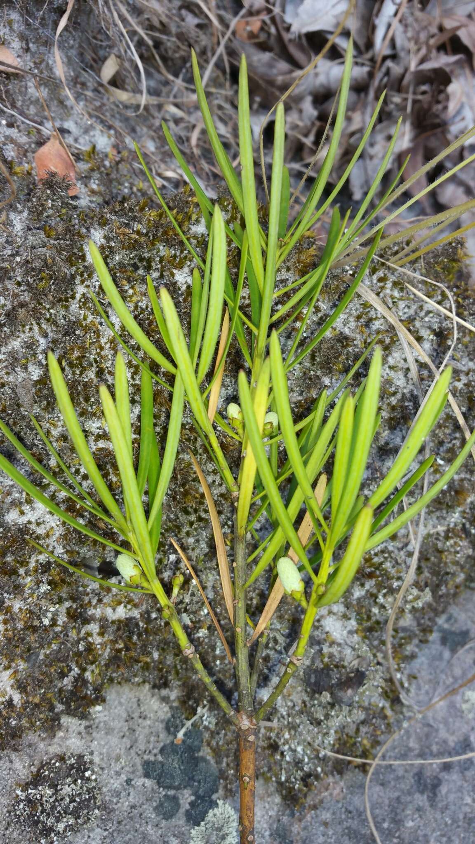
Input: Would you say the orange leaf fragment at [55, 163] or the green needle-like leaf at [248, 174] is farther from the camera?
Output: The orange leaf fragment
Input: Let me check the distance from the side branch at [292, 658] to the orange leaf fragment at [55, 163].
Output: ~8.3 inches
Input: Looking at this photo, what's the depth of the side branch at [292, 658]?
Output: ~7.4 inches
